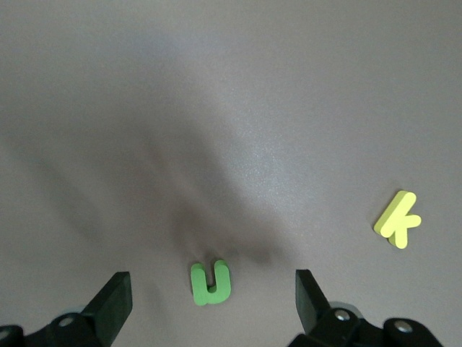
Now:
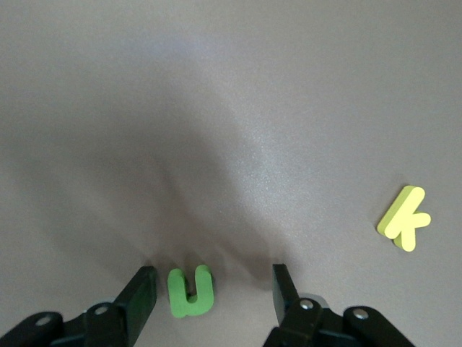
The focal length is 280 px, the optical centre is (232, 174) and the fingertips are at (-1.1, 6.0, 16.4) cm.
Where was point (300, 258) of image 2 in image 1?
[306, 254]
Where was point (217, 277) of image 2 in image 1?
[233, 270]
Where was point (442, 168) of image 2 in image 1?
[432, 175]
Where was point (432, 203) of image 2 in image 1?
[422, 206]
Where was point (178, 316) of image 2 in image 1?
[200, 304]
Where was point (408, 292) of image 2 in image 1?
[401, 284]
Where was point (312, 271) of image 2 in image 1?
[316, 265]
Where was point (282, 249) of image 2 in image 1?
[290, 246]
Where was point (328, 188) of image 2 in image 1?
[331, 192]
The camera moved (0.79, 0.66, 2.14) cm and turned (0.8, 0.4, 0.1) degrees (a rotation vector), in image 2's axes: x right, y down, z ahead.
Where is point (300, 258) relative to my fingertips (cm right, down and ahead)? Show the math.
Same point in image 1: (306, 254)
Lens distortion: small
With the camera's turn undone = (306, 254) rotated by (-0.8, -0.4, -0.1) degrees = (304, 258)
Shift in x = 304 − 300 = 4 px, too small to triangulate
Depth ≈ 15.7 cm
Right of the camera = (x − centre x) × depth / focal length = (300 − 232) × 15.7 / 280 = 3.8 cm
Down from the camera = (y − centre y) × depth / focal length = (258 − 174) × 15.7 / 280 = 4.7 cm
From the fingertips = (right, down, depth) − fingertips = (3.8, 4.7, 15.7) − (-1.1, 6.0, 16.4) = (4.9, -1.3, -0.7) cm
Would the fingertips close on that exact spot? maybe
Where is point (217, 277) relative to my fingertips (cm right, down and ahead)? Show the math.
Same point in image 1: (233, 270)
Lens distortion: small
With the camera's turn undone = (233, 270) rotated by (-0.8, -0.4, -0.1) degrees = (231, 274)
Shift in x = 231 − 217 = 14 px
Pixels from centre = 231 − 232 = -1 px
Depth = (focal length × move right − pixels from centre × move ahead) / shift = (280 × 0.79 − (-1) × 2.14) / 14 = (221.2 − (-2.14)) / 14 = 223.34 / 14 = 16.0 cm
Right of the camera = (x − centre x) × depth / focal length = (217 − 232) × 16.0 / 280 = -0.9 cm
Down from the camera = (y − centre y) × depth / focal length = (277 − 174) × 16.0 / 280 = 5.9 cm
From the fingertips = (right, down, depth) − fingertips = (-0.9, 5.9, 16.0) − (-1.1, 6.0, 16.4) = (0.2, -0.1, -0.4) cm
Would the fingertips close on that exact spot? yes
